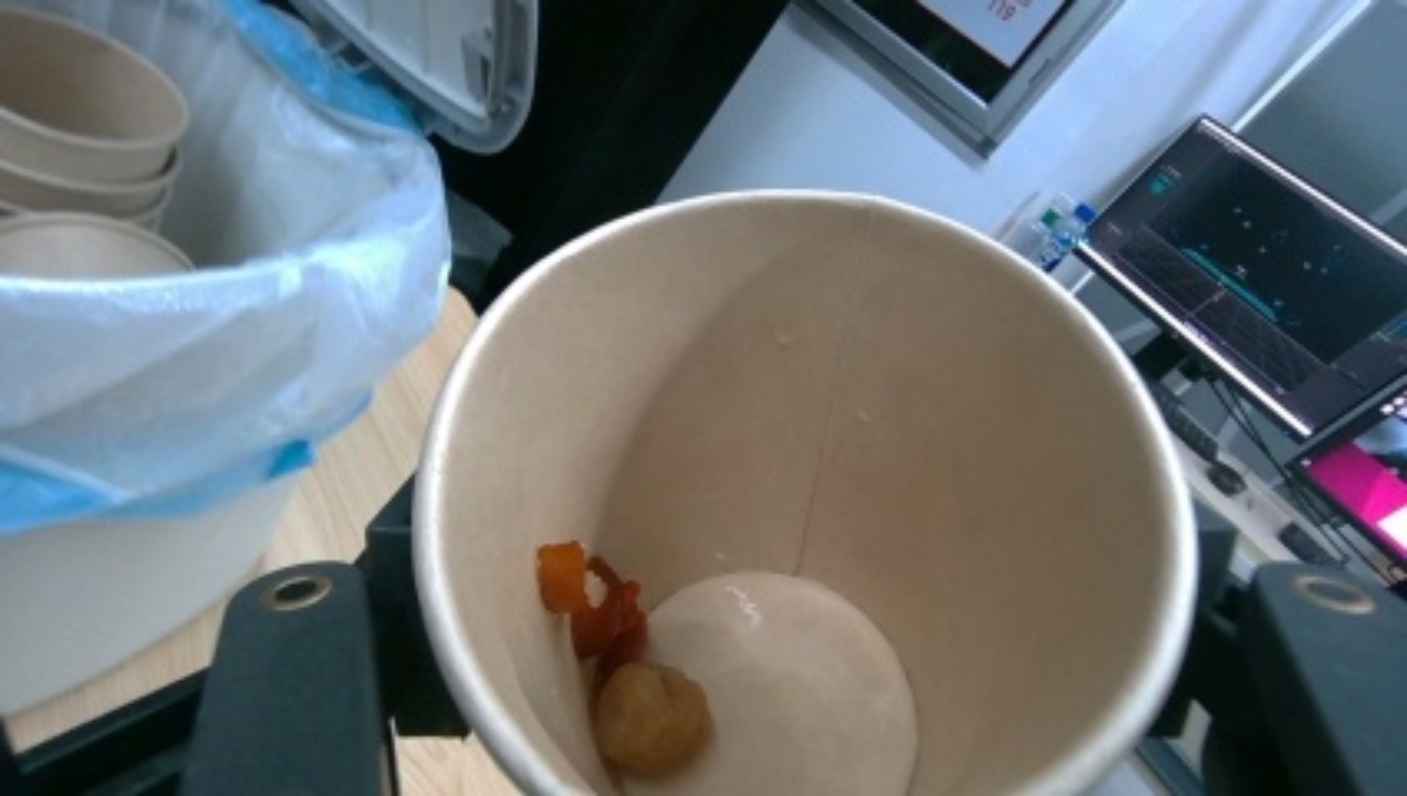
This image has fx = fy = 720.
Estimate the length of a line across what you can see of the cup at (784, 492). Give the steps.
True span ~ 7.3 cm
Edge pixels: (419, 492), (1186, 492)
Span in pixels = 1186 - 419 = 767 px
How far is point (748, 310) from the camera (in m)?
0.111
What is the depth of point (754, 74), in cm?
161.4
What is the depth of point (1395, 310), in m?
1.300
